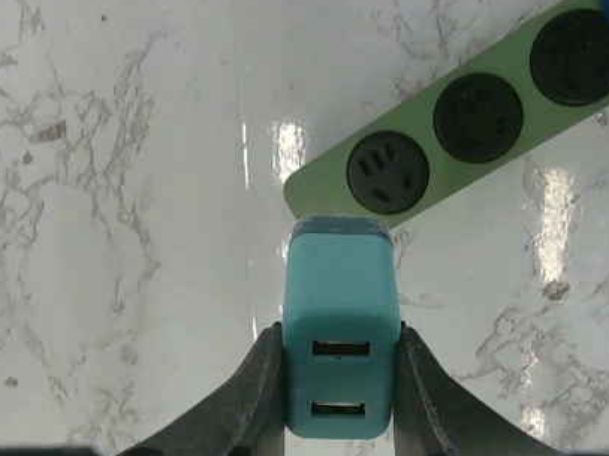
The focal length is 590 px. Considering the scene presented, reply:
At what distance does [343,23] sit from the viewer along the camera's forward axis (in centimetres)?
27.8

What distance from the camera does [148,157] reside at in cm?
32.2

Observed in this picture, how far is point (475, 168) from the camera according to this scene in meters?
0.25

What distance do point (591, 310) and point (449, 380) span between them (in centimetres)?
20.7

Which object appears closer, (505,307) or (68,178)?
(505,307)

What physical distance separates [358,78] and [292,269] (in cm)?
16.6

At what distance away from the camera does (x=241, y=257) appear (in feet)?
1.05

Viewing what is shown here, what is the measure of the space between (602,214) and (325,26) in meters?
0.16

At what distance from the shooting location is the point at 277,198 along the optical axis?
0.31m

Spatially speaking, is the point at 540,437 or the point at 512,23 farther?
the point at 540,437

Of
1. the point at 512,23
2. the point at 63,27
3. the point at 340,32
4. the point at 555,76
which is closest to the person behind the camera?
the point at 555,76

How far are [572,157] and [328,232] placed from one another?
0.547 ft

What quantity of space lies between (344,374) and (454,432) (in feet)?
0.17

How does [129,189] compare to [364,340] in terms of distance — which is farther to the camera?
[129,189]

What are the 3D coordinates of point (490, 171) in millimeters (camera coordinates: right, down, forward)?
(79, -24, 246)

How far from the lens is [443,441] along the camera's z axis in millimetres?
75

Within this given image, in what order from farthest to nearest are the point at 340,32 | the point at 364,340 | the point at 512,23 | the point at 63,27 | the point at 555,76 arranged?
the point at 63,27, the point at 340,32, the point at 512,23, the point at 555,76, the point at 364,340

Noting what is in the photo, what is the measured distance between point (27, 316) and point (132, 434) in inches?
3.84

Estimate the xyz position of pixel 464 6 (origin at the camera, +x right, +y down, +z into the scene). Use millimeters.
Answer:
(72, -99, 261)

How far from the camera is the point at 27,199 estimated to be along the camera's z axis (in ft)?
1.15

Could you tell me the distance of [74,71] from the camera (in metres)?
0.32

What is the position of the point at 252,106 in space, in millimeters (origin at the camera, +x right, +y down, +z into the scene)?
(-26, -60, 300)

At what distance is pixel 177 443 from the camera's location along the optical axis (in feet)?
0.26
